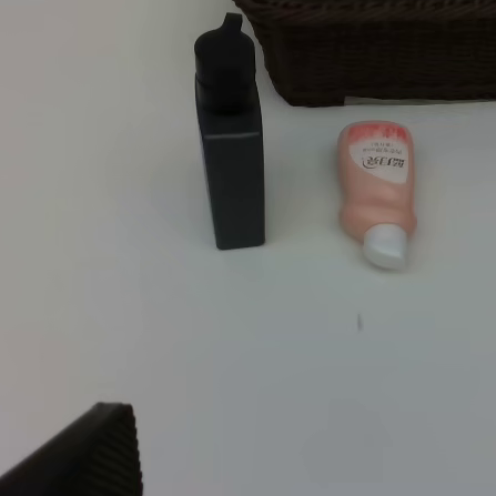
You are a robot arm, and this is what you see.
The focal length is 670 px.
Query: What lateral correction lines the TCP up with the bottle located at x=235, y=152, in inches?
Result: That's 2.2 inches to the left.
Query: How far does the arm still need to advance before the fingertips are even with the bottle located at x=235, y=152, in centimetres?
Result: 26.7 centimetres more.
